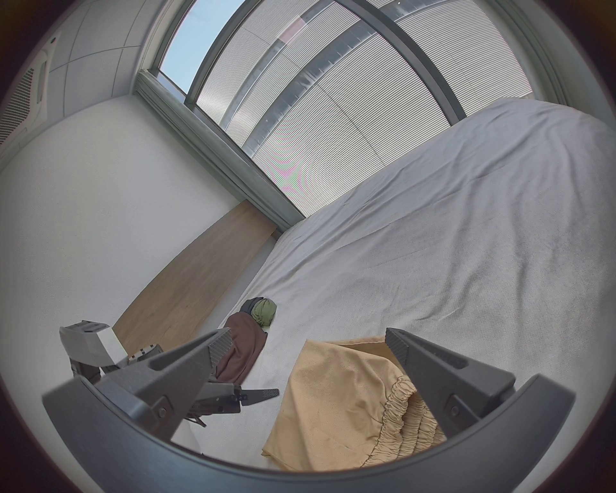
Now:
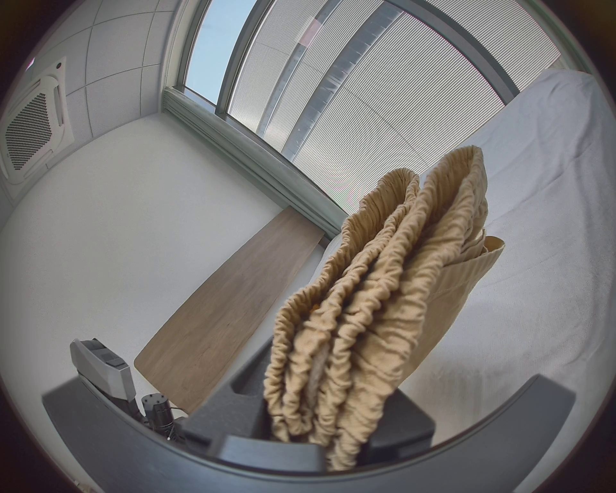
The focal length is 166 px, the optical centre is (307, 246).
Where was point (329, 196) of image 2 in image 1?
[282, 193]
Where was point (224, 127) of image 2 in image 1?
[191, 118]
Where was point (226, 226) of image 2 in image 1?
[186, 216]
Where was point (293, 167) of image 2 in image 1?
[252, 164]
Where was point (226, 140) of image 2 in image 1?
[191, 131]
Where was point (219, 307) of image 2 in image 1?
[178, 290]
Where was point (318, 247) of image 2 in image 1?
[270, 239]
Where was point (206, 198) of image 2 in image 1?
[168, 188]
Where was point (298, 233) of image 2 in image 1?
[252, 225]
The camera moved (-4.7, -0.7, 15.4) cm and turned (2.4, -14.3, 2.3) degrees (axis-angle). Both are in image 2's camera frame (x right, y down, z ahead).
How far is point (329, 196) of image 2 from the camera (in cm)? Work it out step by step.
Same point in image 1: (282, 193)
Lens distortion: small
With the camera's turn undone = (282, 193) rotated by (-2.4, 14.3, -2.3) degrees = (322, 201)
Shift in x = 322 − 329 = -7 px, too small to triangulate
Depth by eye ≈ 131.2 cm
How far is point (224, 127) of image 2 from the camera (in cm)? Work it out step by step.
Same point in image 1: (191, 118)
Lens distortion: too large to triangulate
Depth by eye ≈ 112.9 cm
